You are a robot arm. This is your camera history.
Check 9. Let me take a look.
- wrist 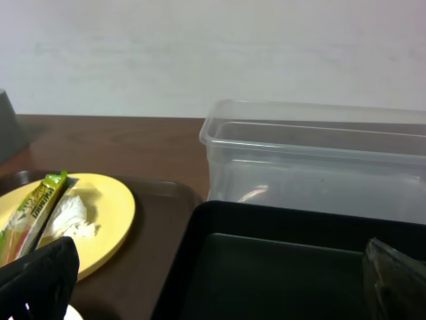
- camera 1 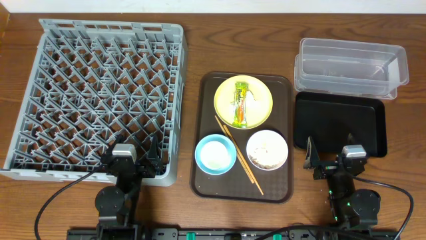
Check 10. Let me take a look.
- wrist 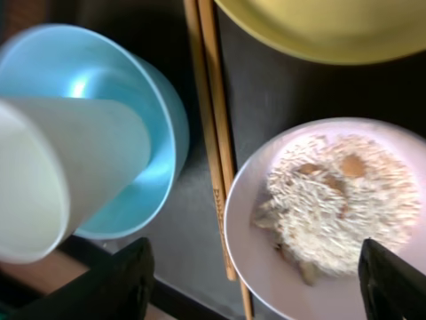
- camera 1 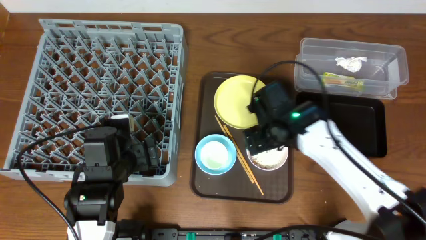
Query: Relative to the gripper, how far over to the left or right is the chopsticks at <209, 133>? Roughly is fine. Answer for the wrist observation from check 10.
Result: 3 cm to the left
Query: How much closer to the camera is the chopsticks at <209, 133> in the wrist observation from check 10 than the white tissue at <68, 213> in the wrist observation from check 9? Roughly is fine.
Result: 14 cm
